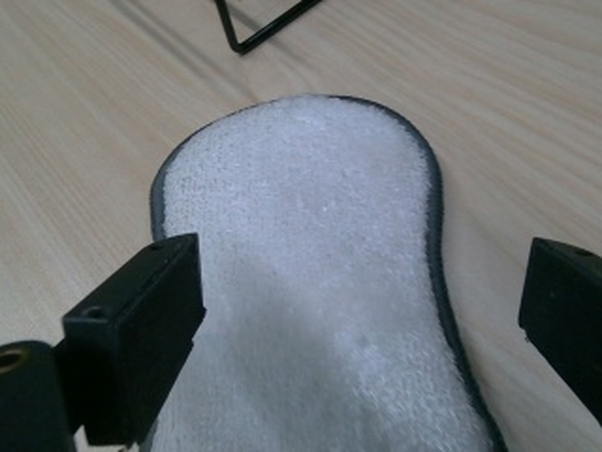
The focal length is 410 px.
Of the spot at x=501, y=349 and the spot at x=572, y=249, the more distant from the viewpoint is the spot at x=501, y=349.
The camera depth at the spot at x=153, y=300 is 0.073 metres.
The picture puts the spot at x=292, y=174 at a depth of 0.154 metres.
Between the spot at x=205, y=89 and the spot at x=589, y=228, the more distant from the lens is the spot at x=205, y=89.
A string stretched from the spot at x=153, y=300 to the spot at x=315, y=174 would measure 0.092 metres.
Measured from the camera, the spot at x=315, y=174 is 0.154 metres away.
